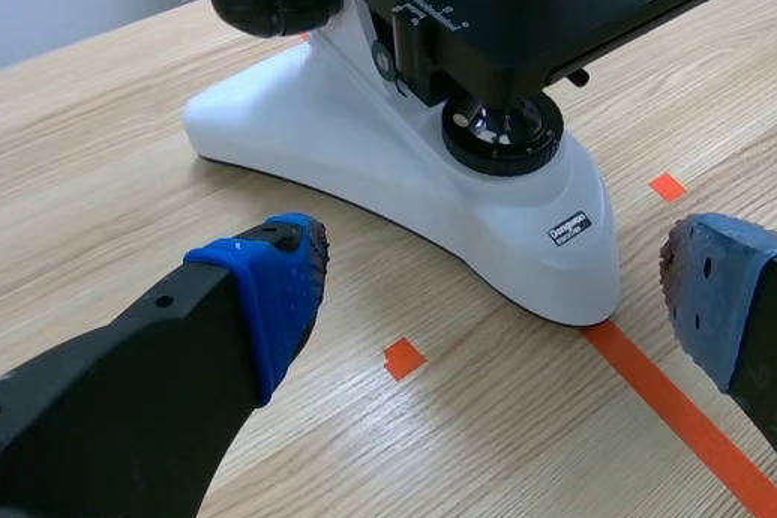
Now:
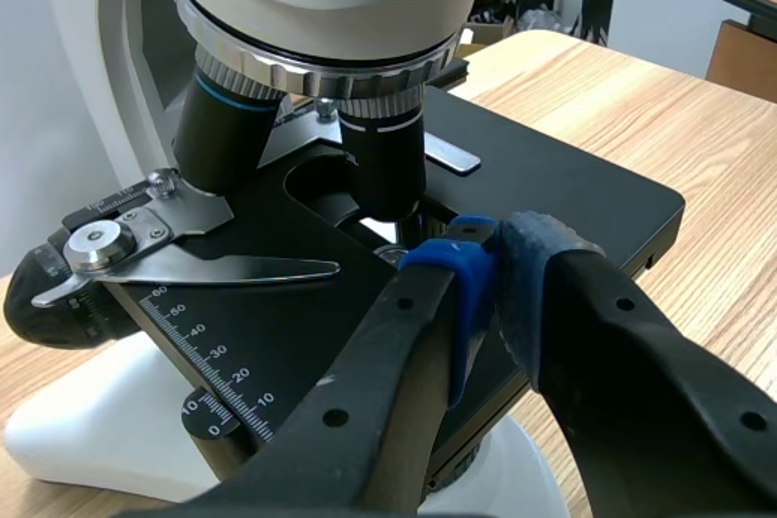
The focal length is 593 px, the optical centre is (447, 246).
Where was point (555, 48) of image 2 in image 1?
out of view
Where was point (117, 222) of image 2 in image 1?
out of view
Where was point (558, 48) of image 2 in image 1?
out of view
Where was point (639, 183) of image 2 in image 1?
out of view
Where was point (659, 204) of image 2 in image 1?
out of view
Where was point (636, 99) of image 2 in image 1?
out of view
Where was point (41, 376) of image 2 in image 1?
[193, 92]
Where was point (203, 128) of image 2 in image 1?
out of view
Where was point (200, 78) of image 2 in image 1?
out of view
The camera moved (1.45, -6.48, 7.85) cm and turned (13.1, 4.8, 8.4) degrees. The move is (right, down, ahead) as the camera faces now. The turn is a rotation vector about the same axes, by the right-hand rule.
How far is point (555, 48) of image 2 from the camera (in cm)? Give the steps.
Match in image 1: out of view, so can't triangulate
Estimated depth ≈ 71.0 cm
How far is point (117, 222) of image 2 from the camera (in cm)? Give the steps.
Match in image 1: out of view, so can't triangulate
Estimated depth ≈ 16.9 cm
